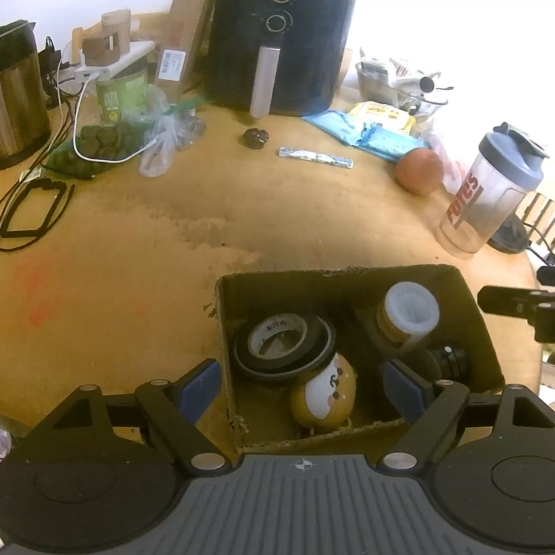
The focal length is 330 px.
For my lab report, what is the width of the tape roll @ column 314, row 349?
8.5 centimeters
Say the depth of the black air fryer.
40.3 centimeters
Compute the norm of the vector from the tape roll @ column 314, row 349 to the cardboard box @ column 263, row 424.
8.0 centimeters
